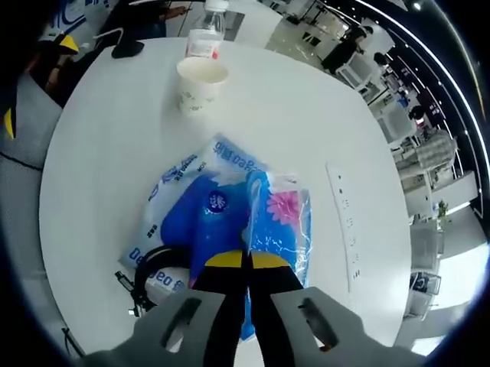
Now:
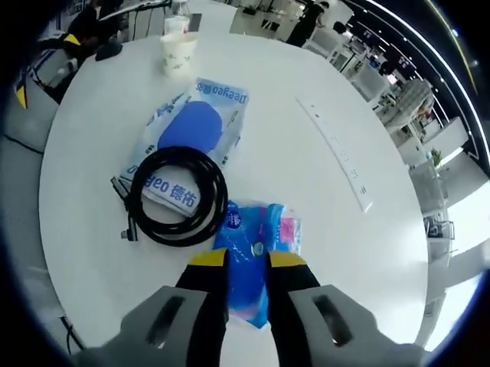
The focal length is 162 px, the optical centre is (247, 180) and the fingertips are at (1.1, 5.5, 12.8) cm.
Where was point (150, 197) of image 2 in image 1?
[153, 286]
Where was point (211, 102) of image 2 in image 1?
[228, 176]
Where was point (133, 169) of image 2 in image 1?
[135, 254]
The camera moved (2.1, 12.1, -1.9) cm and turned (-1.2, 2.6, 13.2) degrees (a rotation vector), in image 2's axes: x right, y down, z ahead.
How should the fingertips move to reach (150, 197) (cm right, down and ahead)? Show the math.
Match in image 1: (153, 286)
Lens distortion: too large to triangulate
Depth ≈ 14.9 cm
Right of the camera ≈ -10.3 cm
Down from the camera ≈ 1.8 cm
From the fingertips = (right, down, depth) - fingertips = (-10.3, 1.8, 14.9) - (1.1, 5.5, 12.8) = (-11.4, -3.7, 2.1) cm
Between the fingers? no
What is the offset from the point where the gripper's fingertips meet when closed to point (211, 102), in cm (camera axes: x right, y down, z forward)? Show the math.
Match in image 1: (228, 176)
Lens distortion: too large to triangulate
Depth ≈ 23.0 cm
Right of the camera ≈ -5.6 cm
Down from the camera ≈ -12.2 cm
From the fingertips = (right, down, depth) - fingertips = (-5.6, -12.2, 23.0) - (1.1, 5.5, 12.8) = (-6.7, -17.7, 10.2) cm
Between the fingers? no
